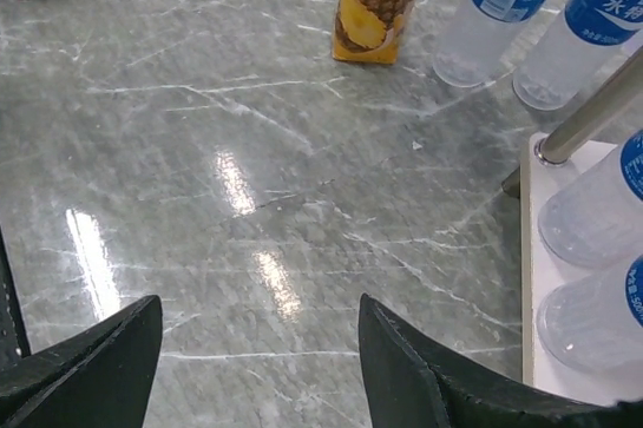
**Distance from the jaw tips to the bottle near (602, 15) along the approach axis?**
12.6in

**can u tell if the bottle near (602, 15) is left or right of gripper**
right

